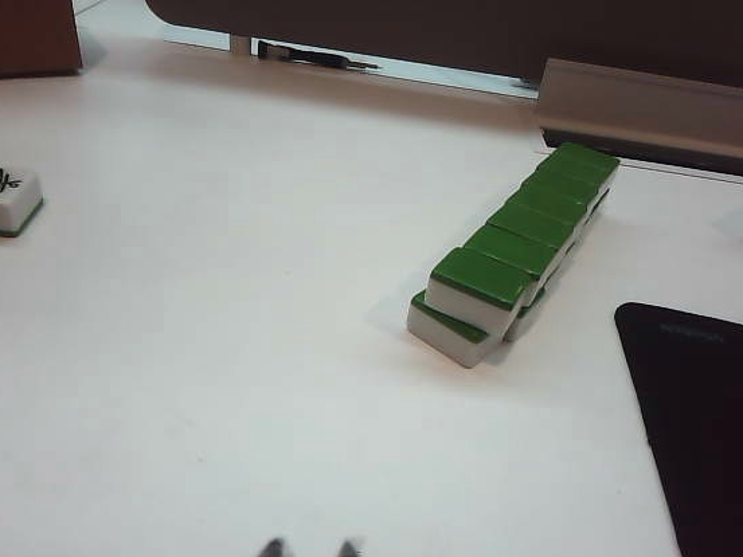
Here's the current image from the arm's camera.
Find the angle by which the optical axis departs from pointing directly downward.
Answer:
56°
